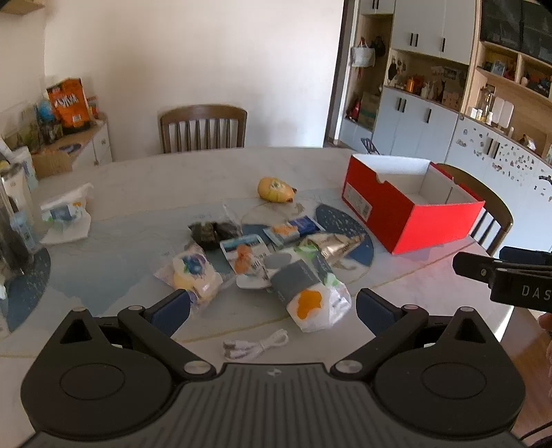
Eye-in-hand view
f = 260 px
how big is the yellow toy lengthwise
~8 cm
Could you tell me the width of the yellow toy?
~5 cm
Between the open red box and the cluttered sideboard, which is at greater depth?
the cluttered sideboard
